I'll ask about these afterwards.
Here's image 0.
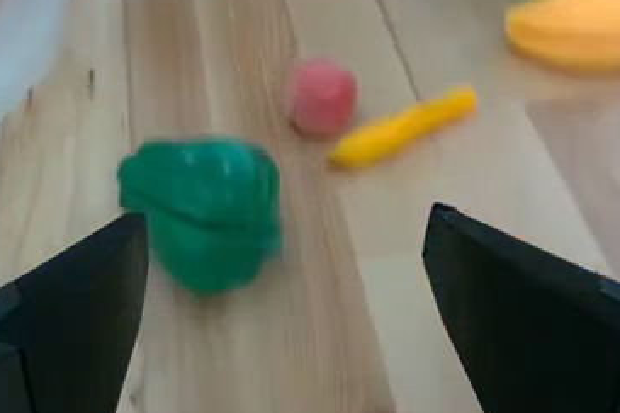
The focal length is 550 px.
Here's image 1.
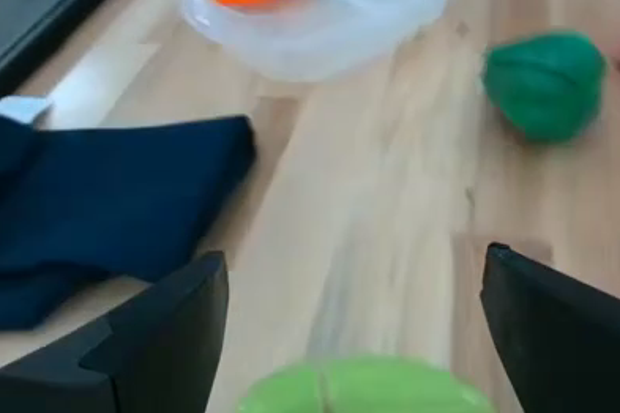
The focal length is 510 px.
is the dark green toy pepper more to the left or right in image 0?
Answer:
left
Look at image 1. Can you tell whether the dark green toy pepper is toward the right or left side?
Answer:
right
